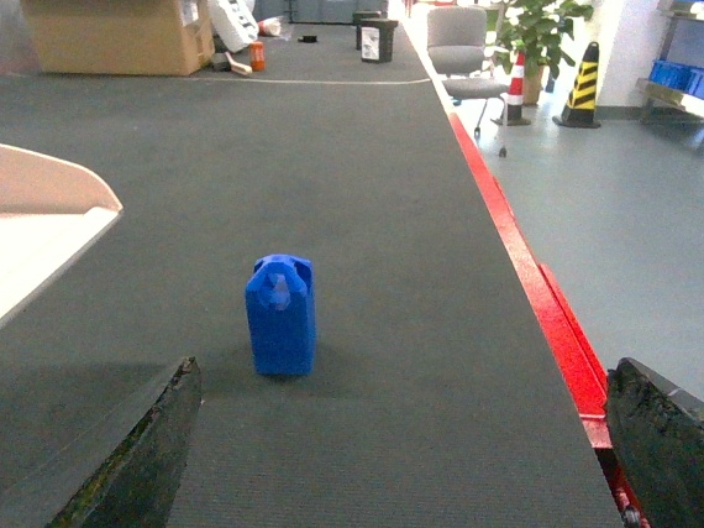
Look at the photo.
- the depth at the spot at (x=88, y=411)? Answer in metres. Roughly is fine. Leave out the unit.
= 0.37
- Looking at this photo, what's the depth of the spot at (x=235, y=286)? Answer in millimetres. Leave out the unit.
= 518
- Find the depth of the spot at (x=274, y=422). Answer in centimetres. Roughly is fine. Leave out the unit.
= 36
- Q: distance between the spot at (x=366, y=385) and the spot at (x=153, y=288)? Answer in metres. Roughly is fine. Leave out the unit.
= 0.26
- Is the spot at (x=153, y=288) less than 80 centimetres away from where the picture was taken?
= Yes.
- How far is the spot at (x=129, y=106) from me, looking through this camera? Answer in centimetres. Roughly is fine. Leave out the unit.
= 116
